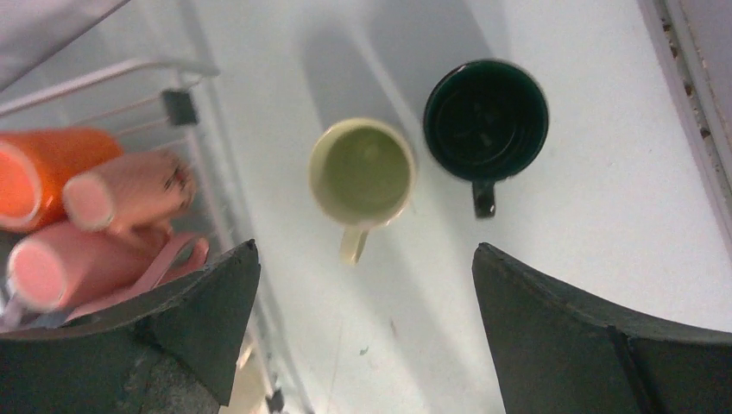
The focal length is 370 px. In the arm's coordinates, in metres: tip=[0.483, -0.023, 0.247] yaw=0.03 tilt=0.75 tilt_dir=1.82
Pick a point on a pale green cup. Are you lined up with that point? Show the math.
Pale green cup: pixel (363, 172)
Going straight down, the gripper lands at: (404, 199)
Offset right in the image ≈ -0.049 m
Offset up in the image ≈ 0.014 m
Image right, in the arm's axes = (cos(yaw), sin(yaw)) = (cos(0.03), sin(0.03)) = (1.000, 0.030)
Image up, in the arm's axes = (-sin(yaw), cos(yaw)) = (-0.030, 1.000)
Move = offset right × image right + offset up × image up = -0.049 × (1.000, 0.030) + 0.014 × (-0.030, 1.000) = (-0.049, 0.013) m
Goal = tip + move = (0.483, -0.023) + (-0.049, 0.013) = (0.434, -0.010) m
Length of the move = √((-0.049)² + 0.013²) = 0.051 m
Lined up (within 0.02 m)? 0.051 ≥ 0.02, so no
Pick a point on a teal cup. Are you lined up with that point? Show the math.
Teal cup: pixel (486, 120)
Going straight down, the gripper lands at: (404, 199)
Offset right in the image ≈ 0.067 m
Offset up in the image ≈ 0.065 m
Image right, in the arm's axes = (cos(yaw), sin(yaw)) = (cos(0.03), sin(0.03)) = (1.000, 0.030)
Image up, in the arm's axes = (-sin(yaw), cos(yaw)) = (-0.030, 1.000)
Move = offset right × image right + offset up × image up = 0.067 × (1.000, 0.030) + 0.065 × (-0.030, 1.000) = (0.065, 0.067) m
Goal = tip + move = (0.483, -0.023) + (0.065, 0.067) = (0.548, 0.044) m
Length of the move = √(0.065² + 0.067²) = 0.093 m
Lined up (within 0.02 m)? 0.093 ≥ 0.02, so no
